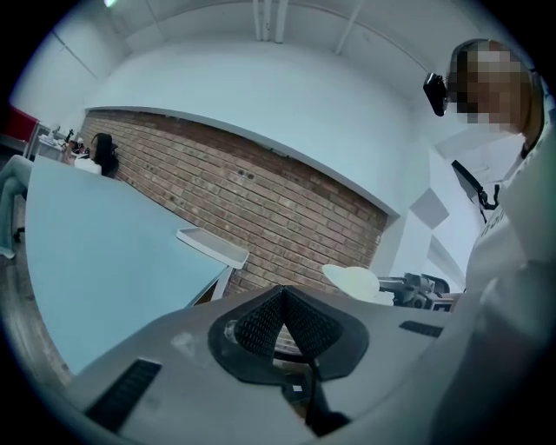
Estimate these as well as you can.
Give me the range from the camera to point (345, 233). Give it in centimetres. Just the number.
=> 87.8
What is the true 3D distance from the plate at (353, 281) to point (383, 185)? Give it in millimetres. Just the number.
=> 898
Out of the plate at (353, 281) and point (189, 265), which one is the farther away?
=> point (189, 265)
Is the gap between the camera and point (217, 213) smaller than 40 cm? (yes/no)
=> no
